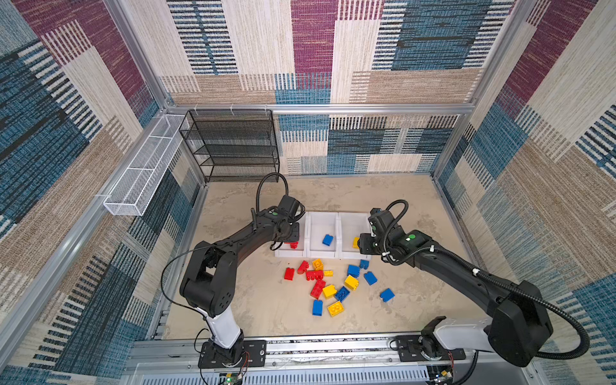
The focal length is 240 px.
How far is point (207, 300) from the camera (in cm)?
46.6
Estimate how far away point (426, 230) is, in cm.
102.6
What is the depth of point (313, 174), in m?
1.263
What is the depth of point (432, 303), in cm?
84.3
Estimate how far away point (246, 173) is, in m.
1.246
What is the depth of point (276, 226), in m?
0.653
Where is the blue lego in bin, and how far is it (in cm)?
(328, 239), 99.7 cm
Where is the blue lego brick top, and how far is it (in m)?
(363, 264), 0.907 m
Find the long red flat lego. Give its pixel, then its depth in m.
(319, 274), 0.880 m
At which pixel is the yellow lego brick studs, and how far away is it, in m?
(318, 265), 0.894 m
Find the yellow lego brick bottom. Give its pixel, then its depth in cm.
(328, 291), 84.7 cm
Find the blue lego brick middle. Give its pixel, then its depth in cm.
(370, 279), 89.3 cm
